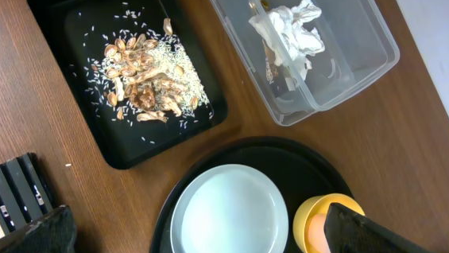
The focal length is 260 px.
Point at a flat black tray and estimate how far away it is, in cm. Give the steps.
Position in the image: (67, 31)
Edges: (68, 83), (189, 23)
Apparent size = sqrt((189 - 68)**2 + (83 - 23)**2) = 135 px
Actual size ~ 20.3 cm
Depth = focal length * actual size / apparent size = 260 * 20.3 / 135 = 39.1 cm
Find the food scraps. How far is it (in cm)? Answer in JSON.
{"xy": [146, 78], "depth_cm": 38.4}
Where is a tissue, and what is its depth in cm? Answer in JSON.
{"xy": [289, 27], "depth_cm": 41.4}
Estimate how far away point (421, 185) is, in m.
0.515
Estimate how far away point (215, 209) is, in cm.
39.5
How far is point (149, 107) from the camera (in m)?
0.381
